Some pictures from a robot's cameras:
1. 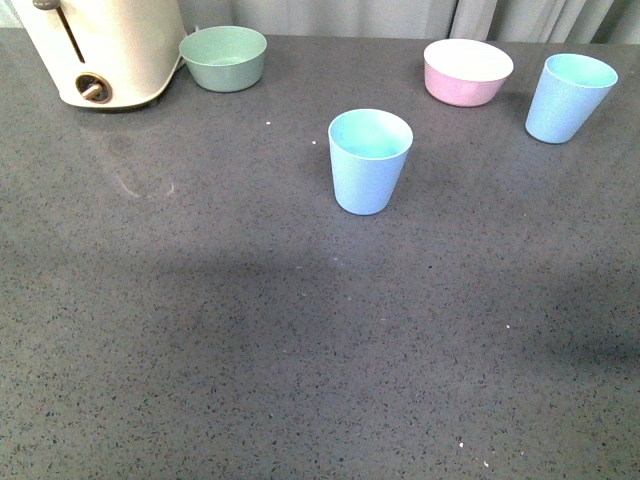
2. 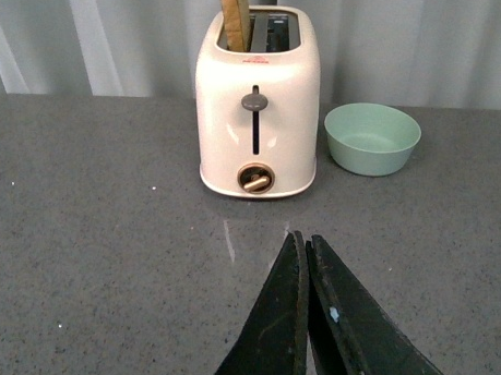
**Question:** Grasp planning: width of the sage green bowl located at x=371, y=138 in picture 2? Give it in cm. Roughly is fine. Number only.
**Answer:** 11

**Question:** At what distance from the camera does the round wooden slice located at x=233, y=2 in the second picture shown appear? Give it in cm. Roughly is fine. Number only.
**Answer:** 45

